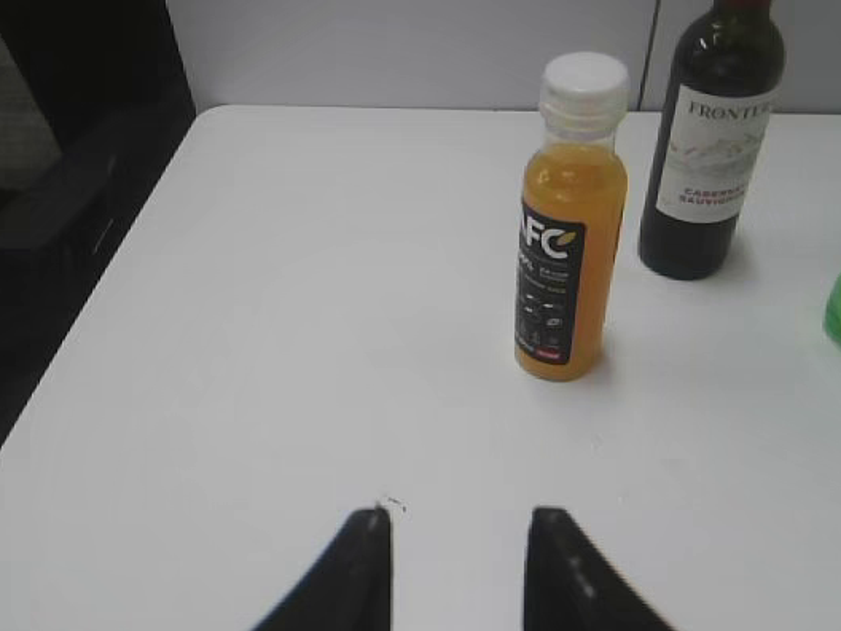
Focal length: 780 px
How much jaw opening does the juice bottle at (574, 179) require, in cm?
4.9
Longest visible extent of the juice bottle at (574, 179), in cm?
18.4
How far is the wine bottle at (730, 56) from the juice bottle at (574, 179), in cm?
12.7
